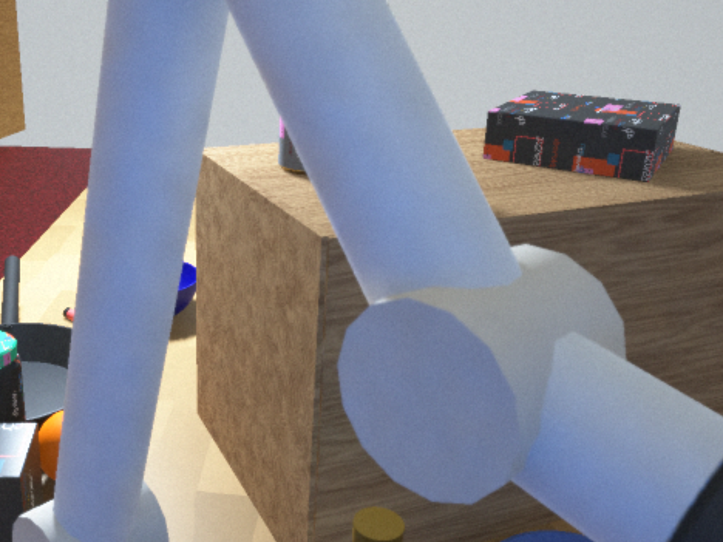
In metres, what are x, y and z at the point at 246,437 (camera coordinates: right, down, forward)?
(-0.108, 0.156, 0.761)

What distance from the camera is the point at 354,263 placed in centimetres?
26.6

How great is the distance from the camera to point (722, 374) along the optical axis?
83.0 cm

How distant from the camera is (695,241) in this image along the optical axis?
0.746 meters

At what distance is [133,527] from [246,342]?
280 millimetres

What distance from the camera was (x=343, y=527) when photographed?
0.666 m

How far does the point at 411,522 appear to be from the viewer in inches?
27.62

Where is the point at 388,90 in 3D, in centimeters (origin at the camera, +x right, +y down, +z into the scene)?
(0.8, -5.6, 25.1)

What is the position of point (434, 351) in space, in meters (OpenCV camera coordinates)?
(0.020, 0.023, 0.238)

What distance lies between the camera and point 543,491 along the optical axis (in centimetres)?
24.1

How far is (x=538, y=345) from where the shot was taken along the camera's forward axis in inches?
9.48

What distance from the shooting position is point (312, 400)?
61.3 centimetres

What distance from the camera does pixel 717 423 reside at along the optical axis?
0.756 feet

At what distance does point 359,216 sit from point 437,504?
1.659 ft

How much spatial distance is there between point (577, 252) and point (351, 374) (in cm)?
45.8
